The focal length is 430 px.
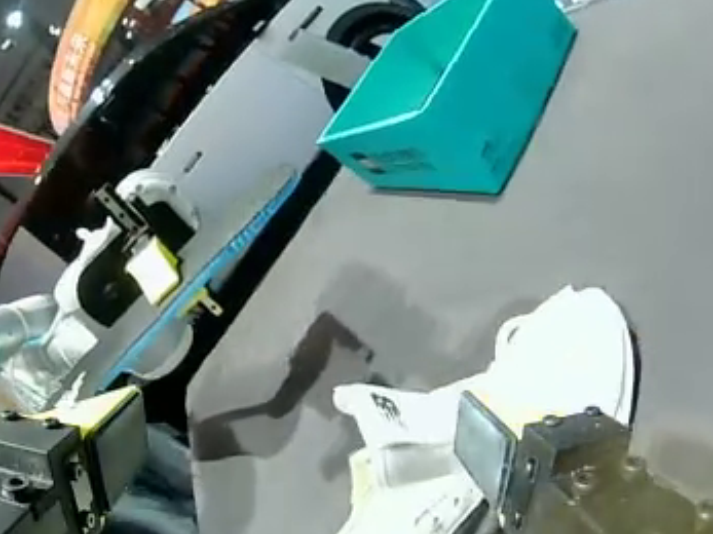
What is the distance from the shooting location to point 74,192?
2.246 m

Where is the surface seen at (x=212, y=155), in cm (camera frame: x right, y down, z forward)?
(-86.2, -67.7, 247.1)

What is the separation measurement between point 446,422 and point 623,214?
249 mm

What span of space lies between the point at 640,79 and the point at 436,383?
1.274 feet

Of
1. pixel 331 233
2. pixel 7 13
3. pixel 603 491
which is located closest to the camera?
pixel 603 491

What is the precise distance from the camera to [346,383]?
52.2cm

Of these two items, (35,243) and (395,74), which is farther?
(35,243)

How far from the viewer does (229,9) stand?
234.9 centimetres

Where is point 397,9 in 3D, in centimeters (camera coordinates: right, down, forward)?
(34.3, -183.0, 272.8)

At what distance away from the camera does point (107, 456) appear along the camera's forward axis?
0.254 ft

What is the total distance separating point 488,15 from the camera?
439 mm

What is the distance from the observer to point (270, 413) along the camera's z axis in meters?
0.616

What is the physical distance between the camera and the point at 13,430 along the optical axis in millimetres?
61

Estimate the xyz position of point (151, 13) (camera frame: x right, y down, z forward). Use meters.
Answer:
(-2.842, -3.617, 4.931)

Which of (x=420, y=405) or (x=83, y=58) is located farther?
(x=83, y=58)

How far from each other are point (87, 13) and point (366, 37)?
15.333 ft

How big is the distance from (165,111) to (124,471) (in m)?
2.734

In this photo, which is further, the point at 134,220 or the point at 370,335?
the point at 370,335

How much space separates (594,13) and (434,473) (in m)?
0.630

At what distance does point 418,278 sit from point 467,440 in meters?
0.424

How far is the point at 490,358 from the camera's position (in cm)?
37.0

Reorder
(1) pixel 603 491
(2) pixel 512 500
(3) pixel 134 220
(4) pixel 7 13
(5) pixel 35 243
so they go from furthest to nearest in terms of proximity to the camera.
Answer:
1. (4) pixel 7 13
2. (5) pixel 35 243
3. (3) pixel 134 220
4. (2) pixel 512 500
5. (1) pixel 603 491

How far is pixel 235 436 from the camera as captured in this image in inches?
25.70
